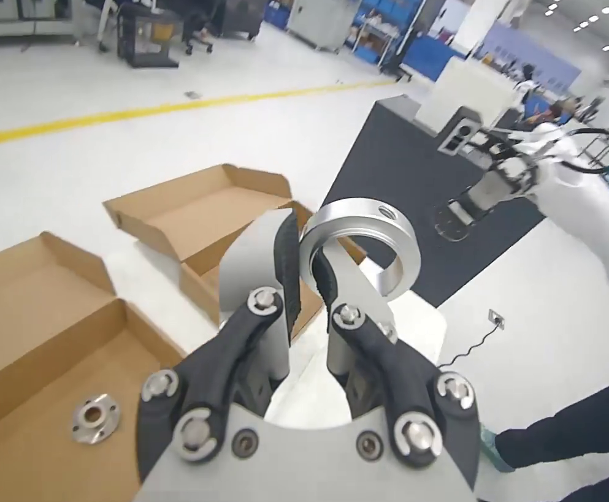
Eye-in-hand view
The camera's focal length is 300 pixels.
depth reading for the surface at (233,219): 2 feet.
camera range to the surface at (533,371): 6 feet.
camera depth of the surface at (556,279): 9 feet.
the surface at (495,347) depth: 6 feet.
